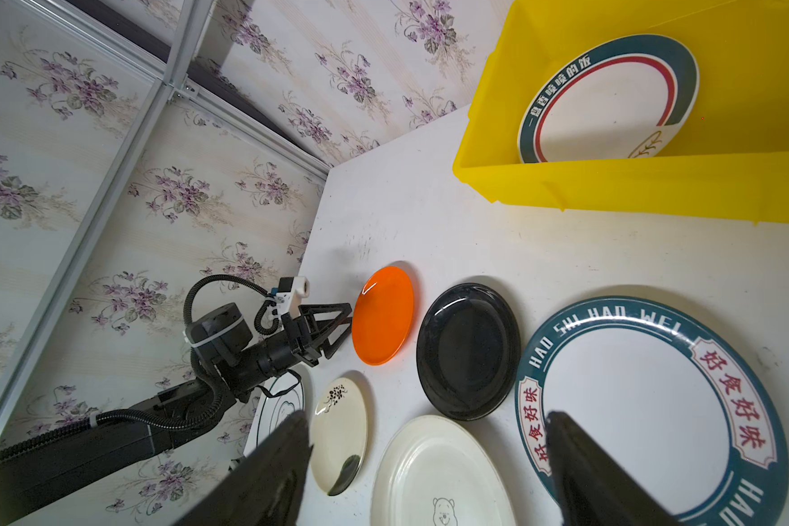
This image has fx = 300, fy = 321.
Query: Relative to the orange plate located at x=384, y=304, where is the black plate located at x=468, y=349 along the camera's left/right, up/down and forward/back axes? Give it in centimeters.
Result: right: 12 / down: 3 / back: 14
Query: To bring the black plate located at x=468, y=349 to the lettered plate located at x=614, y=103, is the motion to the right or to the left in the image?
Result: right
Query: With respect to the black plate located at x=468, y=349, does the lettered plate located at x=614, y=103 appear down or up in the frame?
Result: up
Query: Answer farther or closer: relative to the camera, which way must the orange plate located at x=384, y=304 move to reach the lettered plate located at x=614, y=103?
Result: closer
